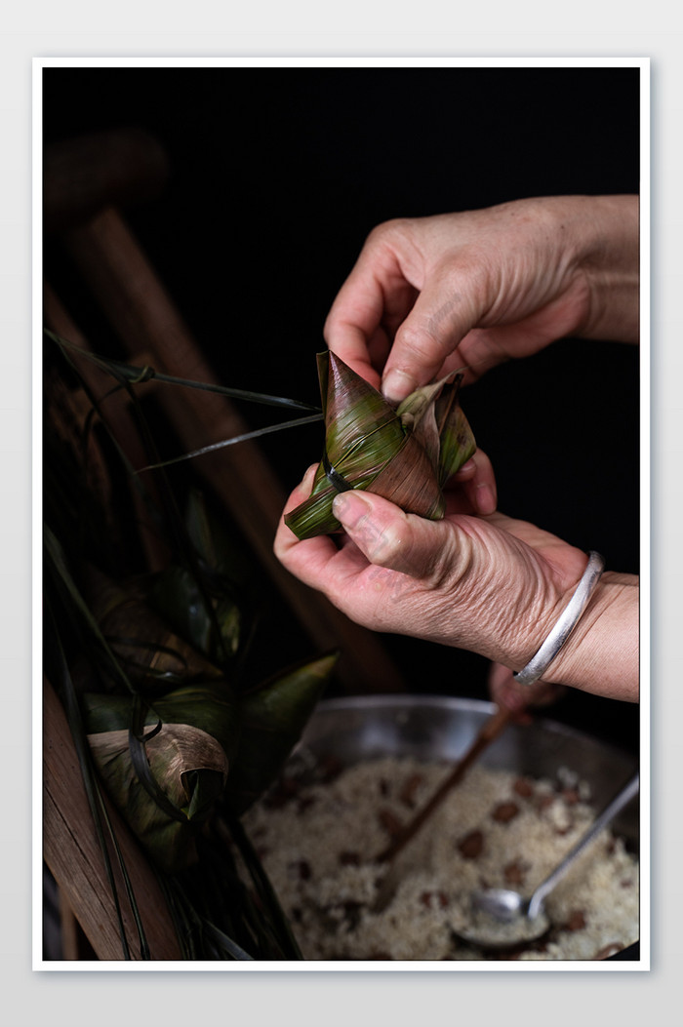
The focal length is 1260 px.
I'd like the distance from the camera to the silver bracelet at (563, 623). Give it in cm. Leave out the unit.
57.2
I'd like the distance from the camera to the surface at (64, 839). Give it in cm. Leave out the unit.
54.7
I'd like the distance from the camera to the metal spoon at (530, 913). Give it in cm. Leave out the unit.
71.9
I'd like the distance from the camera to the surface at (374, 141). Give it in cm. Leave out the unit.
63.8
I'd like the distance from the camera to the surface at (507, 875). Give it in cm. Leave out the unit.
74.8
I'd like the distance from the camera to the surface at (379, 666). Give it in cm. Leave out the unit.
87.2
